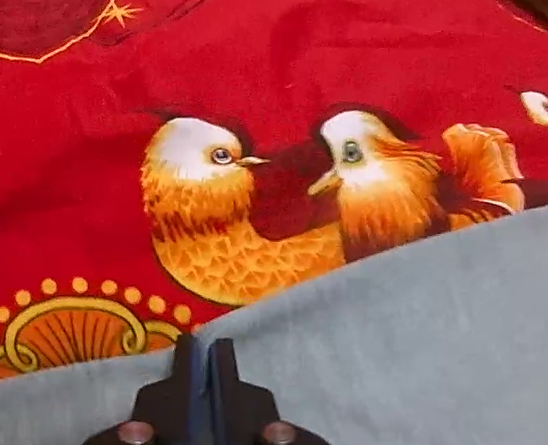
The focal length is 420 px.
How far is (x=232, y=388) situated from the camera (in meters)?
0.096

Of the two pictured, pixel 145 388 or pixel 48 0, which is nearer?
pixel 145 388

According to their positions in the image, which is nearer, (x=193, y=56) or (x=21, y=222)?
(x=21, y=222)

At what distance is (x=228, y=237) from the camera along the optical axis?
14.9 centimetres

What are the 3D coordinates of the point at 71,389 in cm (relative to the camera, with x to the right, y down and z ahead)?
(-5.6, 4.8, 10.2)

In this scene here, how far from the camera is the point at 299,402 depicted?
0.120 meters

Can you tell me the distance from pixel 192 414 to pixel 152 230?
0.241 feet

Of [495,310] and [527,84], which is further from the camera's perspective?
[527,84]

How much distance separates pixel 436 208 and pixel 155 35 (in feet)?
0.574

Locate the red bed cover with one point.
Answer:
[215, 46]

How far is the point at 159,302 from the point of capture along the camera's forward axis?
130 mm

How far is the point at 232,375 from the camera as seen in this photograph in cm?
10.2

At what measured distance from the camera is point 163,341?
12.3cm

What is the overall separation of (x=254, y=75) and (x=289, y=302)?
0.407 feet

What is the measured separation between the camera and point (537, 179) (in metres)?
0.217

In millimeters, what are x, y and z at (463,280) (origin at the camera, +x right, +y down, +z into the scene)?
(77, 22, 155)

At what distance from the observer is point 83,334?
0.385 feet

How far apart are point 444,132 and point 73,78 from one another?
0.639 ft
